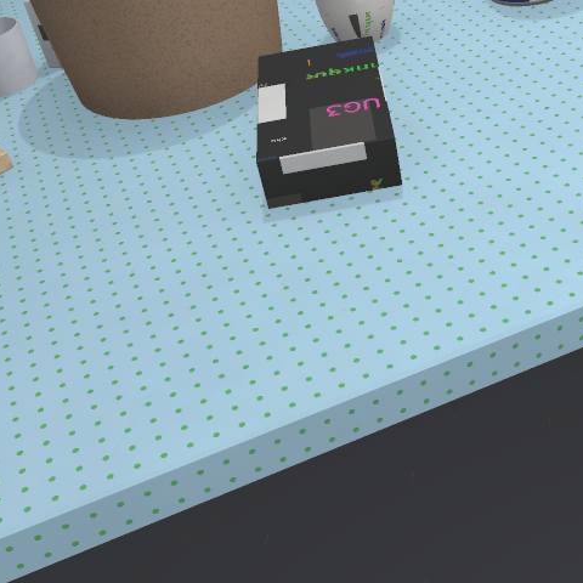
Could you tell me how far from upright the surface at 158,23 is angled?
5 degrees

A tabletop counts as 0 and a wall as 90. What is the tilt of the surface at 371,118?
0 degrees

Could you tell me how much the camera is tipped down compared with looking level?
37 degrees

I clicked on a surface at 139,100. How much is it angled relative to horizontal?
84 degrees

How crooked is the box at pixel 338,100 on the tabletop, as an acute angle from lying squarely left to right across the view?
89 degrees

